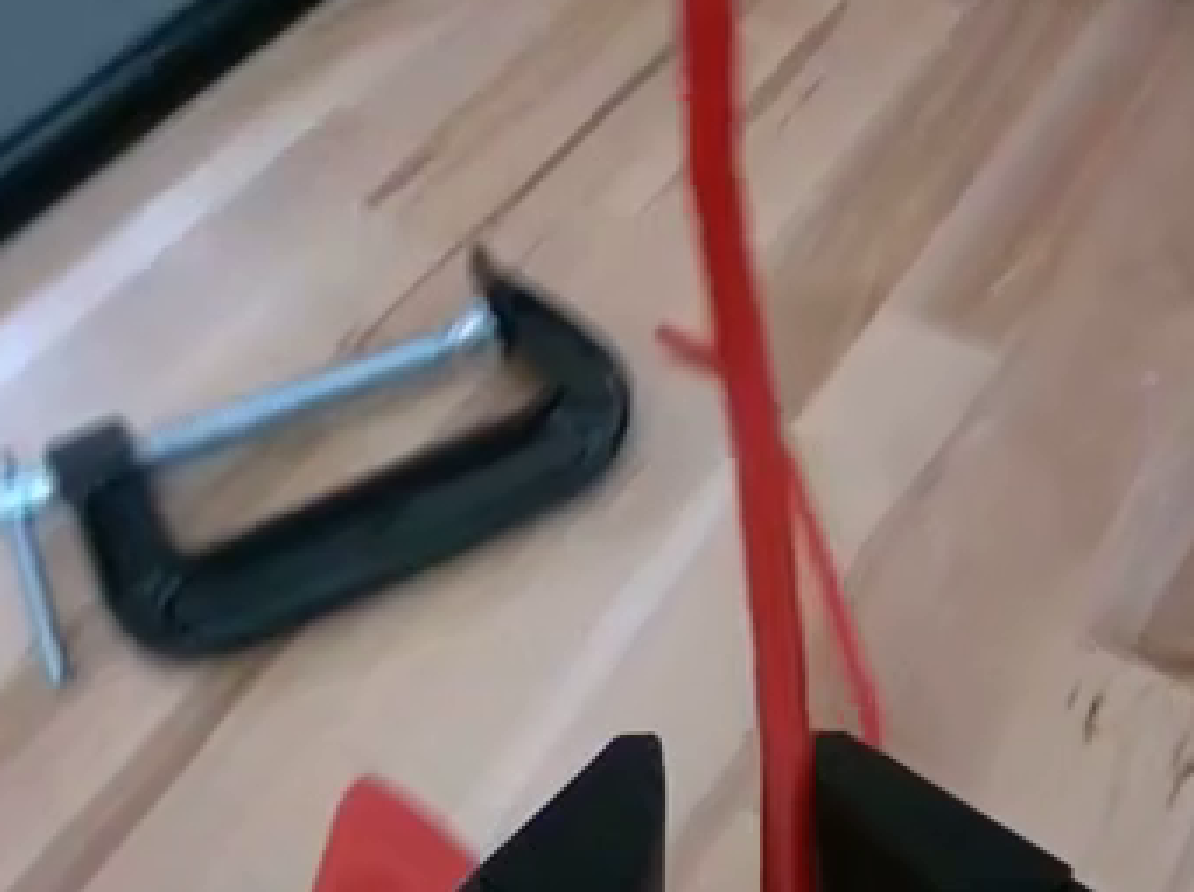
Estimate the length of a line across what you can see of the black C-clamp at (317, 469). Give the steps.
Actual size: about 17.0 cm
Edge pixels: (26, 597), (604, 345)
Apparent size = sqrt((604 - 26)^2 + (597 - 345)^2) = 631 px
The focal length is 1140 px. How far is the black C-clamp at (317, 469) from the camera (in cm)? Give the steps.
Distance from the camera = focal length * actual size / apparent size = 1140 * 17.0 / 631 = 30.7 cm
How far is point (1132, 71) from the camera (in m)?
0.399
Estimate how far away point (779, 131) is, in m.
0.394
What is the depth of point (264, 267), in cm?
37.3
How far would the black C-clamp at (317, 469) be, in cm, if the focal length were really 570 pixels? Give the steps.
Distance from the camera = focal length * actual size / apparent size = 570 * 17.0 / 631 = 15.4 cm
